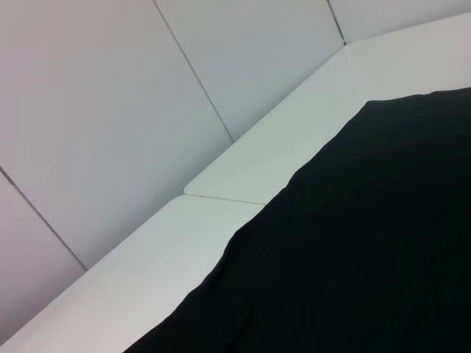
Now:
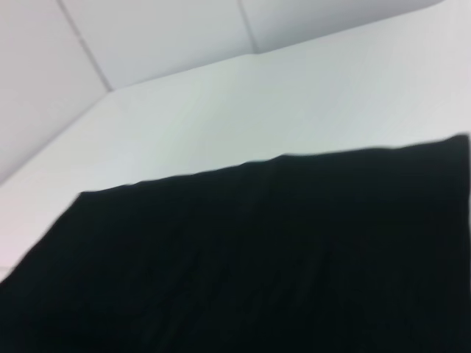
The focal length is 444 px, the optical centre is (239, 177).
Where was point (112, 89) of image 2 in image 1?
[346, 43]
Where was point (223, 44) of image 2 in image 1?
out of view
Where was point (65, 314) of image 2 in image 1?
[336, 253]
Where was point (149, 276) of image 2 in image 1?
[427, 231]
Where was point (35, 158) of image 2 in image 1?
[276, 109]
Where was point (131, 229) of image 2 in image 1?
[395, 181]
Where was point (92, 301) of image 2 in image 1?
[363, 246]
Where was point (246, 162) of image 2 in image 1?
out of view
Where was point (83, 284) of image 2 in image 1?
[350, 228]
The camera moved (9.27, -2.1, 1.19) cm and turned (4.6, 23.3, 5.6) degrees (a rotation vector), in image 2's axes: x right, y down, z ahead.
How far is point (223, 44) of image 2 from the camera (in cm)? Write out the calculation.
Same point in image 1: out of view, so can't triangulate
Depth ≈ 94.2 cm
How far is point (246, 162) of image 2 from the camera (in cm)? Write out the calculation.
Same point in image 1: out of view, so can't triangulate
Depth ≈ 57.0 cm
